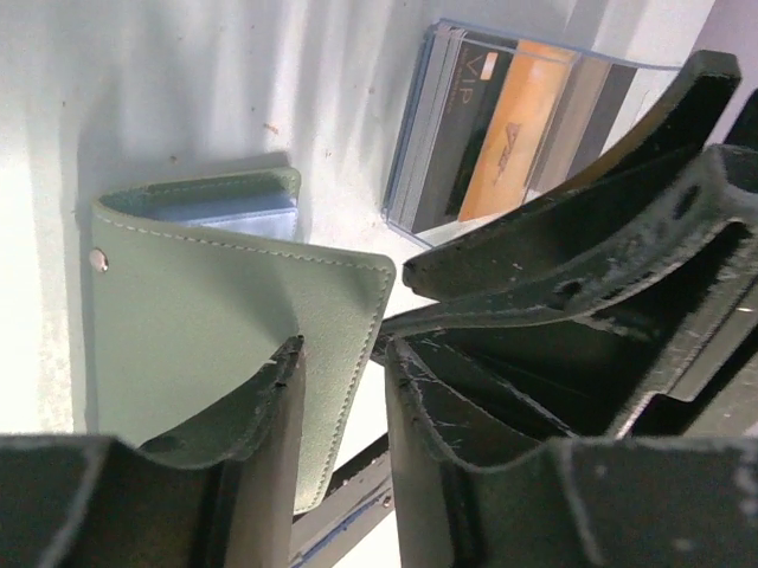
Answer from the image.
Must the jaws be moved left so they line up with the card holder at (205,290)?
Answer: Yes.
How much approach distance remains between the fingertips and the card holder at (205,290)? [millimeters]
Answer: About 7 mm.
